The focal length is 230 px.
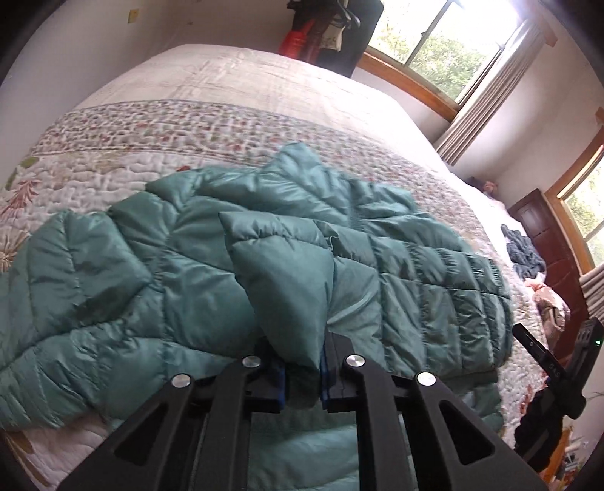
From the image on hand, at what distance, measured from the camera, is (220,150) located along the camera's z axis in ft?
0.855

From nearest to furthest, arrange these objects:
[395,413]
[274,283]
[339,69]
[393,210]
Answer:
[395,413] < [274,283] < [393,210] < [339,69]

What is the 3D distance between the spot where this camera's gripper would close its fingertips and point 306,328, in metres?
0.050

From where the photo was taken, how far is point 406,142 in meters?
0.525

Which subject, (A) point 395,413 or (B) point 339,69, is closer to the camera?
(A) point 395,413

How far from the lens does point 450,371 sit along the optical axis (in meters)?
0.147

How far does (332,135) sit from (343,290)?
0.335 meters

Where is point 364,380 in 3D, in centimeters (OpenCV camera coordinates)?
(2.0, 3.9, 6.4)

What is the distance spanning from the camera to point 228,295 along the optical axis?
159mm

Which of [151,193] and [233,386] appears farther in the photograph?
[151,193]

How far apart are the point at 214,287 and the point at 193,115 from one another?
297 mm

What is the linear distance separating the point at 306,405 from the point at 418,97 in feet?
7.069

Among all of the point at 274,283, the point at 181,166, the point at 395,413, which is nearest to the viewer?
the point at 395,413

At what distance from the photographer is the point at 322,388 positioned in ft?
0.224

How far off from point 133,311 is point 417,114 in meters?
2.186

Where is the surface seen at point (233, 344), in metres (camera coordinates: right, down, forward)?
(-0.046, 0.059, 0.145)

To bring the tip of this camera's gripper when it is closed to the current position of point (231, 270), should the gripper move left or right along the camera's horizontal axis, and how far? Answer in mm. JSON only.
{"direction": "left", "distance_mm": 52}

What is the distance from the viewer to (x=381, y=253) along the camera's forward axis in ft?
0.588

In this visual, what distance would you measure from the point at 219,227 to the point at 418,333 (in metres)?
0.180

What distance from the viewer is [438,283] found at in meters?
0.181

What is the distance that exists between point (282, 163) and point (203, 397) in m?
0.227

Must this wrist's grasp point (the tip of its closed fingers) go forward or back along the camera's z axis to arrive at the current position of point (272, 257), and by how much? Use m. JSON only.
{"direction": "back", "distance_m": 0.037}

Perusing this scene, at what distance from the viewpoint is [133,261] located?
0.136 metres

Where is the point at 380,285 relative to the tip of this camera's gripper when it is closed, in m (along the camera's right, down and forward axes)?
(0.059, -0.014, 0.034)

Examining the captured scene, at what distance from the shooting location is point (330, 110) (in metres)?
0.453

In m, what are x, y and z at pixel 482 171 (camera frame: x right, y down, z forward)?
(2.063, -0.983, 1.909)

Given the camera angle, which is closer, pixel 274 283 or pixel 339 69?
pixel 274 283
